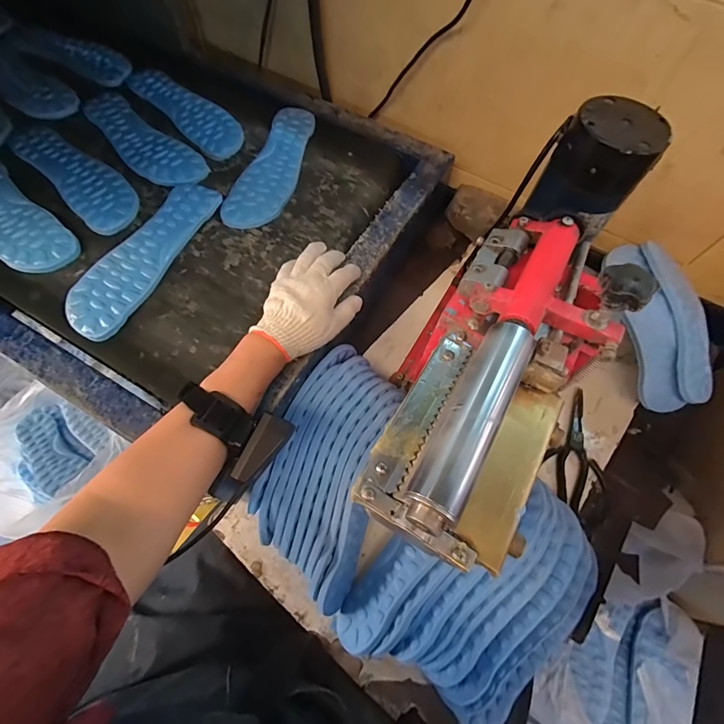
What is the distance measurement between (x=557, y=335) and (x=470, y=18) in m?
0.430

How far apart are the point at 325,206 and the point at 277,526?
42.7 centimetres

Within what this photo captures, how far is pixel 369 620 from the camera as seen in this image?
0.394m

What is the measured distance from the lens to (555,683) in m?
0.601

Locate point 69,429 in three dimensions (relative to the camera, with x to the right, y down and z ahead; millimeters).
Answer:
(-572, 132, 744)

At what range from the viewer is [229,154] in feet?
1.947

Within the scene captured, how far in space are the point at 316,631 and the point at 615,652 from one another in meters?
0.535

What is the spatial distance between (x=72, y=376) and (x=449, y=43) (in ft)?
2.060

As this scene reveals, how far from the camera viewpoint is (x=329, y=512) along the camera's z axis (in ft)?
1.379

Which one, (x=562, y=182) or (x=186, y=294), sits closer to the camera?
(x=562, y=182)

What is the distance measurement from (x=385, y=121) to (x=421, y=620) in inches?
28.17

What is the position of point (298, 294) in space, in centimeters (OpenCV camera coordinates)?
(-7.1, -7.5, 42.0)

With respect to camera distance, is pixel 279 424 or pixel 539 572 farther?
pixel 539 572

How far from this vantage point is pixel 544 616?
1.336ft

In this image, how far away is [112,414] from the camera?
404mm

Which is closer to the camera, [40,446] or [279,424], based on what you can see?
[279,424]

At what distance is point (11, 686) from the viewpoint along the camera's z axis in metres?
0.180

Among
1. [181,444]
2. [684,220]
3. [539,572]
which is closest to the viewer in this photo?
[181,444]

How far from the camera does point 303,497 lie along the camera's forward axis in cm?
42.7

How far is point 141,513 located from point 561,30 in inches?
25.85

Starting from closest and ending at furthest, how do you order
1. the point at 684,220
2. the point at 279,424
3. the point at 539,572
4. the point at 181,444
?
the point at 181,444
the point at 279,424
the point at 539,572
the point at 684,220

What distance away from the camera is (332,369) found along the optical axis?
47.9 centimetres

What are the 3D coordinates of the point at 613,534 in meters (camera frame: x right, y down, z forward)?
(0.329, 0.225, 0.497)
